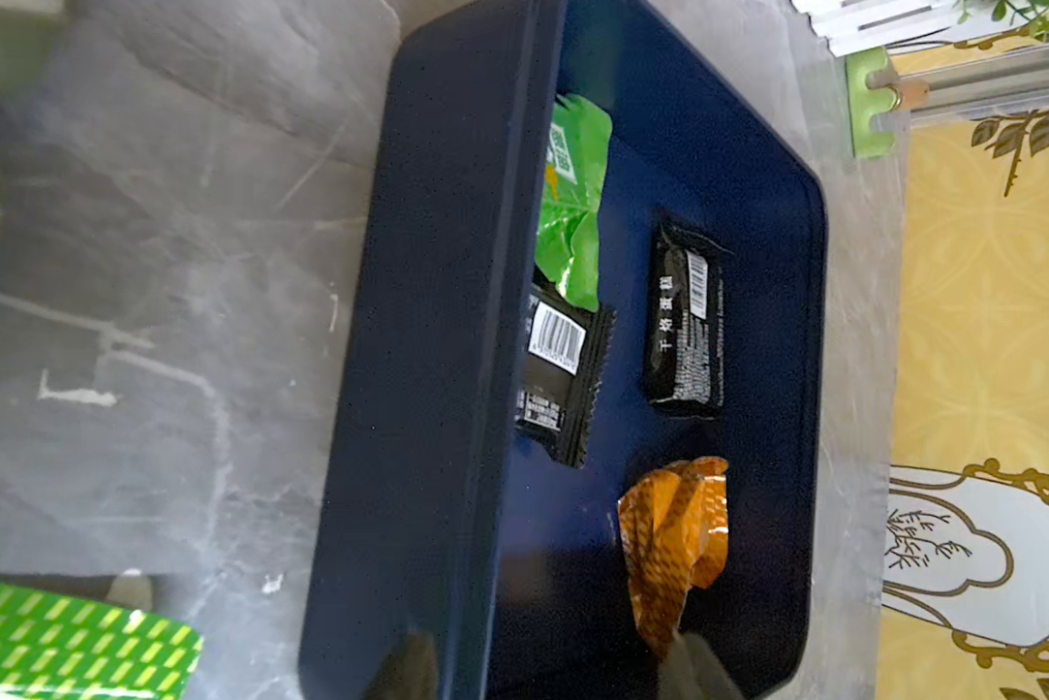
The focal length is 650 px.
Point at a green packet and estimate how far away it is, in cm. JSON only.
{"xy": [570, 194], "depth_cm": 20.2}
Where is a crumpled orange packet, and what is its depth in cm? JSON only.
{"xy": [674, 536], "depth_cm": 24.0}
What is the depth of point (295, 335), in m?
0.159
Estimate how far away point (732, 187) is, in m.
0.286
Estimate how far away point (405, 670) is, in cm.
8.4
